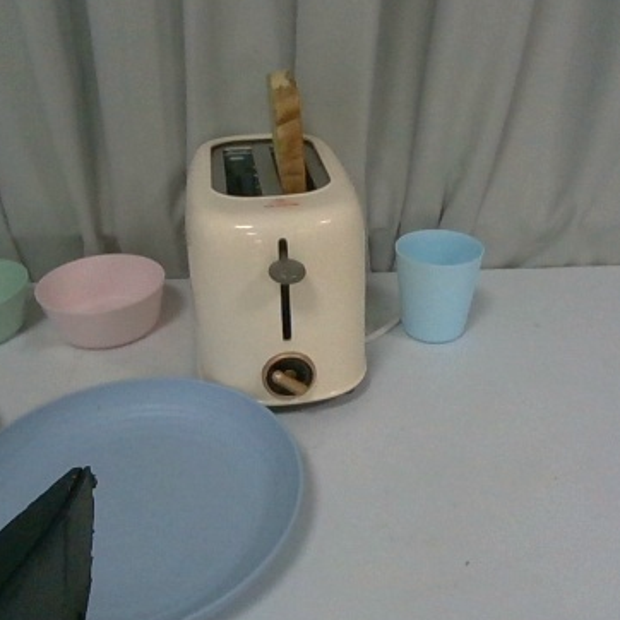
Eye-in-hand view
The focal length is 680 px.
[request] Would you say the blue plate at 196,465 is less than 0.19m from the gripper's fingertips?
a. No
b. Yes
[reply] a
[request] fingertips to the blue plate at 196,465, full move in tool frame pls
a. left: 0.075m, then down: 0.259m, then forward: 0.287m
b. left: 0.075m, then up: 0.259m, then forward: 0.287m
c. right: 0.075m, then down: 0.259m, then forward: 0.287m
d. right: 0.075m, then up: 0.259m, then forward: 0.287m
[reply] a
